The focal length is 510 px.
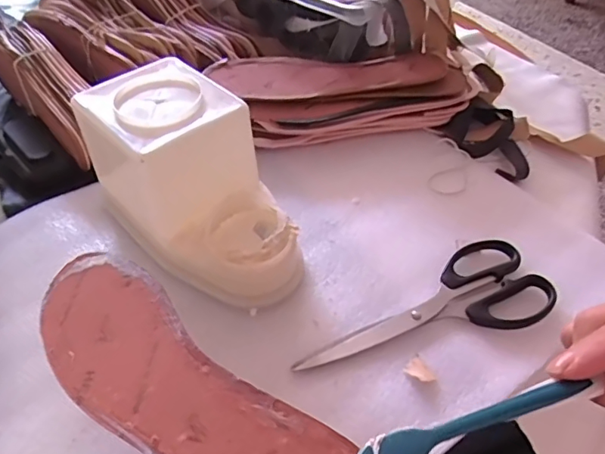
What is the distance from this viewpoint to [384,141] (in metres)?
0.530

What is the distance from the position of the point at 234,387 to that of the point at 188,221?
0.539 ft

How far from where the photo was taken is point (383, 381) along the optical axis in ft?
1.125

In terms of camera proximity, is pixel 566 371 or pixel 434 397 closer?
pixel 566 371

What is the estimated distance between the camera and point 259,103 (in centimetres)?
49.5

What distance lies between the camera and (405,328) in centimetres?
36.8

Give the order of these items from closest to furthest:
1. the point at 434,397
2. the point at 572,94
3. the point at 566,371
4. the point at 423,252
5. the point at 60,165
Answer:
the point at 566,371, the point at 434,397, the point at 423,252, the point at 60,165, the point at 572,94

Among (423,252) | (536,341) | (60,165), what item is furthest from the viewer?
(60,165)

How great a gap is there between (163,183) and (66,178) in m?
0.193

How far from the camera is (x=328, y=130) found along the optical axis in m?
0.517

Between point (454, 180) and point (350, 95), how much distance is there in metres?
0.132

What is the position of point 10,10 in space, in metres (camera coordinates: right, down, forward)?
(-0.456, -0.338, 0.798)

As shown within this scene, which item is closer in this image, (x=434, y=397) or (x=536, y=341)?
(x=434, y=397)

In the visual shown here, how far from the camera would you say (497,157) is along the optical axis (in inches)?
20.35

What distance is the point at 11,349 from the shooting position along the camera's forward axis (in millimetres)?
371

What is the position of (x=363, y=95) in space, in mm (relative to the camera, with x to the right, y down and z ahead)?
(61, -132, 512)

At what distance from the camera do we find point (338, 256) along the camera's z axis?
1.385 feet

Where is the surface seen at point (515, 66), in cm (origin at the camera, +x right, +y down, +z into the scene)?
(27.3, -20.5, 65.3)

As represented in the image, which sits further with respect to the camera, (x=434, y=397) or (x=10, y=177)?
(x=10, y=177)

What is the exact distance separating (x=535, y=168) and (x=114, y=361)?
43.0 centimetres

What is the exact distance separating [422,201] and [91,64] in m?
0.396

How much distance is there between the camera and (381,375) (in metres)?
0.346

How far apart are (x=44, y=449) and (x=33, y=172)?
280 mm
